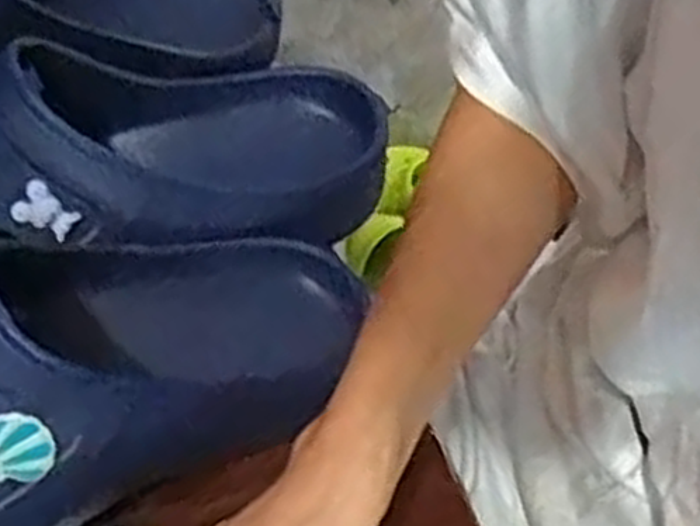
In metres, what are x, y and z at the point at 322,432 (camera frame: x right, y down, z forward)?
(-0.010, 0.061, 0.389)

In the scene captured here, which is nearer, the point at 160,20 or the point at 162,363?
the point at 162,363

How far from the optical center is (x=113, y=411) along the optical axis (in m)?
0.416

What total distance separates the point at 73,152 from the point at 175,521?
167mm

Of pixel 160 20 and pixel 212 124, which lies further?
pixel 160 20

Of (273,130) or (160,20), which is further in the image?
(160,20)

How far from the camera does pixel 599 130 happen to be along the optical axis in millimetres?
420

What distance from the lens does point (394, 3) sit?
5.139 feet

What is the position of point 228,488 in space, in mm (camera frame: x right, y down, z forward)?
(-55, 102, 493)

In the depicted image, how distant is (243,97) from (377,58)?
0.974 meters

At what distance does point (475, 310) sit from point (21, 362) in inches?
6.64

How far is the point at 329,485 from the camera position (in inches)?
14.55

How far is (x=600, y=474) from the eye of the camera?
0.482m

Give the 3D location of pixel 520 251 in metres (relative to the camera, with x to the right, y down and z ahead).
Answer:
(0.068, -0.005, 0.435)

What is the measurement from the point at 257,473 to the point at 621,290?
18.6 cm

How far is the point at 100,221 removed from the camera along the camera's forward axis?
500mm

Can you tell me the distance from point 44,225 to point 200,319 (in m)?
0.085

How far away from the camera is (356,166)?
0.553 meters

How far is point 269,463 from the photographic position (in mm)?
499

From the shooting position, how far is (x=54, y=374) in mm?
405

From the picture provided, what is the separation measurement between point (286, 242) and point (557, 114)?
16.4 centimetres
